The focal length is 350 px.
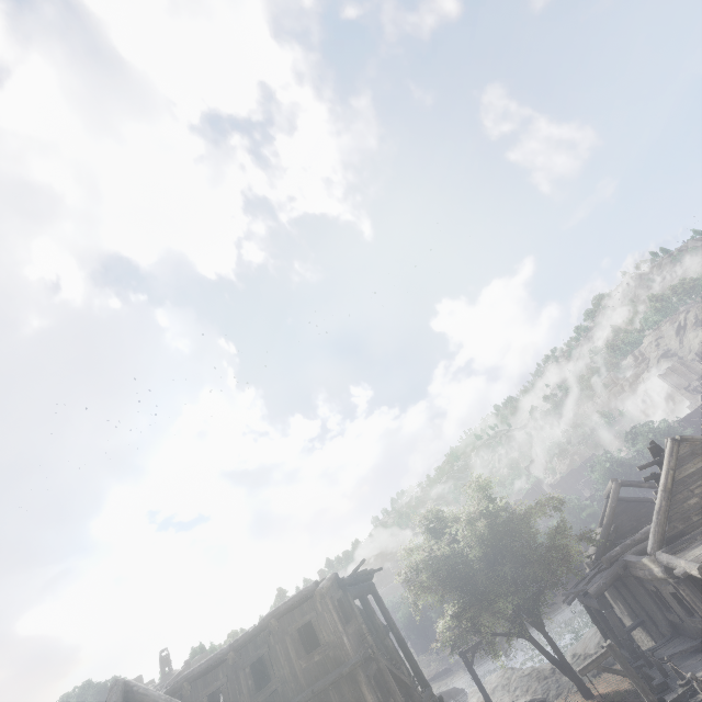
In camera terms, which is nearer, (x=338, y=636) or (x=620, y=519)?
(x=338, y=636)

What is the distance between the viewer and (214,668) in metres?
14.5

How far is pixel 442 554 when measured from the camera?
78.2 feet

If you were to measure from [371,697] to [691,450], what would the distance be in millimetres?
16601

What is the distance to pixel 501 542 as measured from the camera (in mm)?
23094

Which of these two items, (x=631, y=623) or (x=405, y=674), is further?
(x=631, y=623)

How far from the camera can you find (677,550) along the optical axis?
13.8m

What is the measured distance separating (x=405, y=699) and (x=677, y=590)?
1480 centimetres

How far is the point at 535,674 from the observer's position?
26.2 metres

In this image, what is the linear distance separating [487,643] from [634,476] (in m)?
47.1

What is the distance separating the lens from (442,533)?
27.2 m

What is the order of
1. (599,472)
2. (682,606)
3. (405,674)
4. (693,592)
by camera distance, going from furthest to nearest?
(599,472), (405,674), (682,606), (693,592)

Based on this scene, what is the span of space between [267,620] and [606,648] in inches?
492

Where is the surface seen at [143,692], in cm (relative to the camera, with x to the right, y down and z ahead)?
(-619, 1018, 1046)

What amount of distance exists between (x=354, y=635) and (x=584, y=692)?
17122 millimetres

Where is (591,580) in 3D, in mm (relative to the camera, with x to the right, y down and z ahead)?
(12936, 12347, 18859)

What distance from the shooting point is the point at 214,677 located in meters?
14.4

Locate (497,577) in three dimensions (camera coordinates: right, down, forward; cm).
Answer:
(1006, 1557, 2412)

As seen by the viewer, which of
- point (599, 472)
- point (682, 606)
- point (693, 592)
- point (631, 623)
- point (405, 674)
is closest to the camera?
point (693, 592)

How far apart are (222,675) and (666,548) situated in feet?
60.9

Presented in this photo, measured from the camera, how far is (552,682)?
25.0m

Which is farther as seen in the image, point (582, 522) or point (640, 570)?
point (582, 522)

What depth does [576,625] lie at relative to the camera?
42.0m
